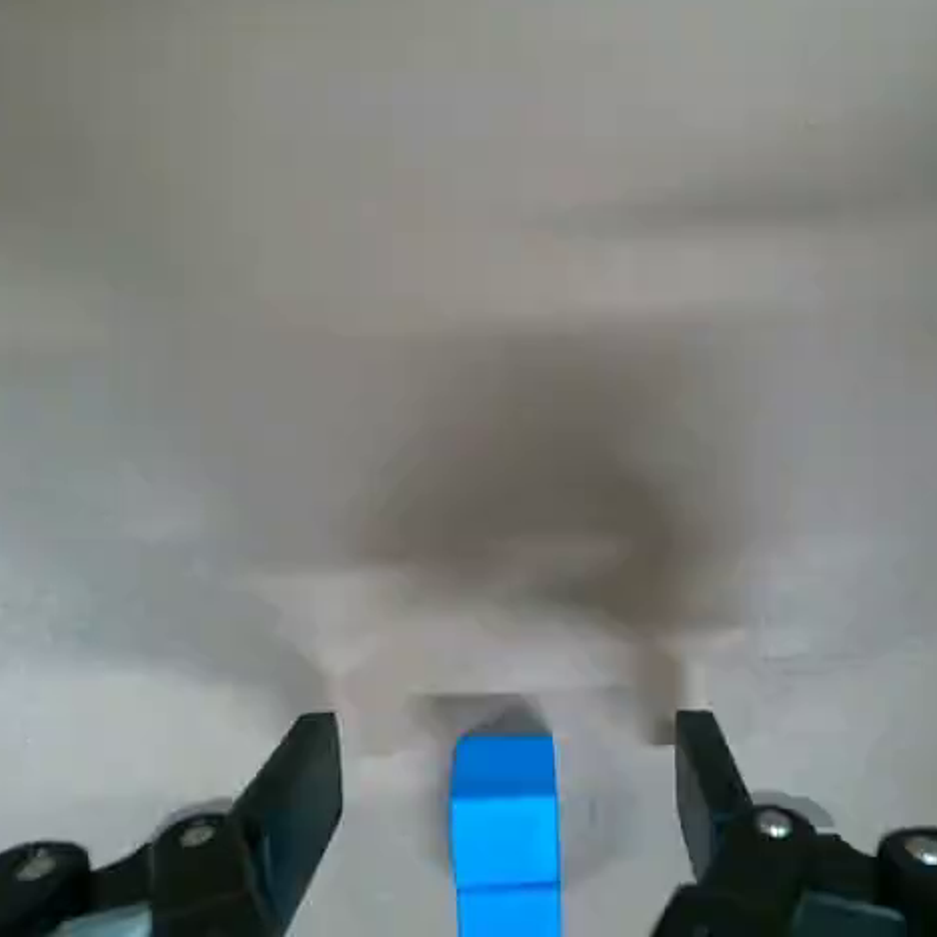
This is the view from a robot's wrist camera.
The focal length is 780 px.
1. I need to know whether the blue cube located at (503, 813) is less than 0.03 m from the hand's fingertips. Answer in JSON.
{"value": true}
